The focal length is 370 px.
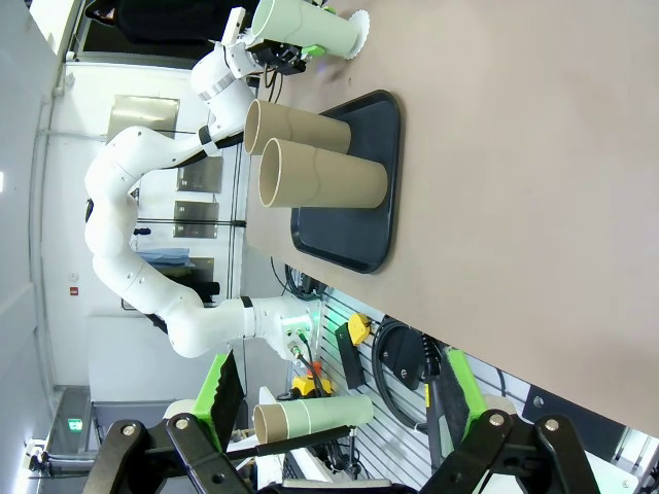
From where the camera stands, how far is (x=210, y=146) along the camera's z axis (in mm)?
814

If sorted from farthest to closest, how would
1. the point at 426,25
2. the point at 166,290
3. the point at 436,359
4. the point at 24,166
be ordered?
1. the point at 24,166
2. the point at 166,290
3. the point at 436,359
4. the point at 426,25

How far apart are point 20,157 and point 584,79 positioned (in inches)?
152.85

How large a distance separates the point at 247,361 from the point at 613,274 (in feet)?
14.456

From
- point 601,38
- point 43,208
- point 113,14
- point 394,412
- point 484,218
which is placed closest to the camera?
point 601,38

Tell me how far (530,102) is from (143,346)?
4.571 m

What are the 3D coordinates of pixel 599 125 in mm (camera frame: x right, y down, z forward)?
(221, -109, 234)

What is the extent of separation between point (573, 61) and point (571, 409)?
387 mm

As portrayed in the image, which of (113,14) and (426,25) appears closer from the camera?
(426,25)

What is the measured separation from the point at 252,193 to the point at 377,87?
63.7cm

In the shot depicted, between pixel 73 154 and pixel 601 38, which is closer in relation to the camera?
pixel 601 38

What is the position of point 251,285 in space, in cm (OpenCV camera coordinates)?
(-87.1, 31.3, 407.2)

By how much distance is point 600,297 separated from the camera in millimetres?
239

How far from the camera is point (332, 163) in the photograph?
0.449 meters

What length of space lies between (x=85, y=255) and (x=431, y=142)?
423.9 cm

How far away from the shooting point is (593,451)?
1.063ft

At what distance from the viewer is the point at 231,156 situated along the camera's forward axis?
412.5cm

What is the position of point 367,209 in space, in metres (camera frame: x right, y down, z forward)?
(0.054, -0.070, 0.540)

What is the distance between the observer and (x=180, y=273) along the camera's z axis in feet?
13.000

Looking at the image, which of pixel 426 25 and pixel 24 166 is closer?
pixel 426 25

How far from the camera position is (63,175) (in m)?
3.276

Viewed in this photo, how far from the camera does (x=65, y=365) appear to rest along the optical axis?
3.555 m

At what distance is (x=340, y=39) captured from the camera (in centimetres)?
54.5
